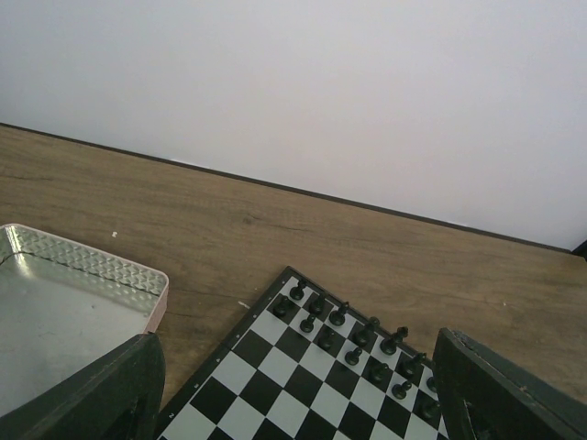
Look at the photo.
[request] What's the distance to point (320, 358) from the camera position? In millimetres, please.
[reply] 388 millimetres or so.
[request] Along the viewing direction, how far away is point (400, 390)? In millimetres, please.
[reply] About 383 millimetres.
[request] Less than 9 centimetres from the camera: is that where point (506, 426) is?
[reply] Yep.
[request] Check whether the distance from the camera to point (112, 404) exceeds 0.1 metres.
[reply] Nope.
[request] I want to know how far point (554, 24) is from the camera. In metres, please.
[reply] Roughly 0.485 metres from the viewpoint.
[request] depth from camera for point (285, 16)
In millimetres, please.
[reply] Looks like 462 millimetres.
